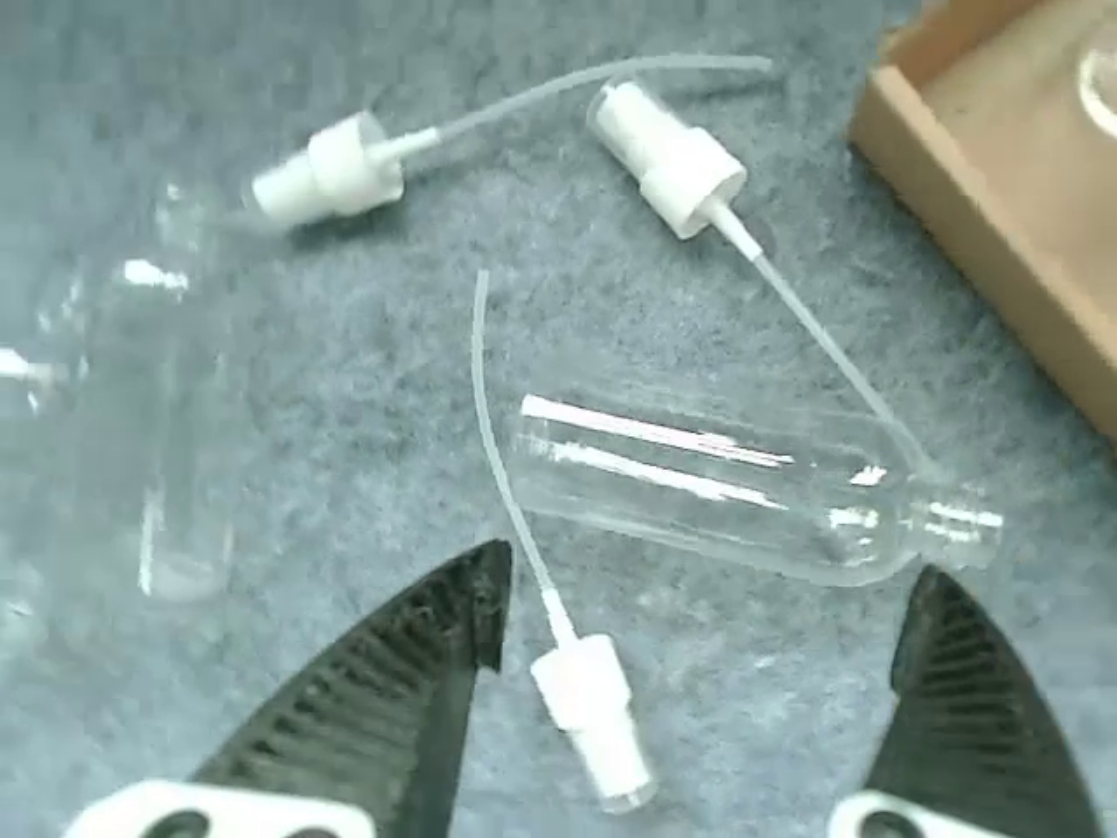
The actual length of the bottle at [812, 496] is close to 129 mm.
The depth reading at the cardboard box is 198 mm.
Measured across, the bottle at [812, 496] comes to 42 mm.
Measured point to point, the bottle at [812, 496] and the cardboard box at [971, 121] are 102 mm apart.
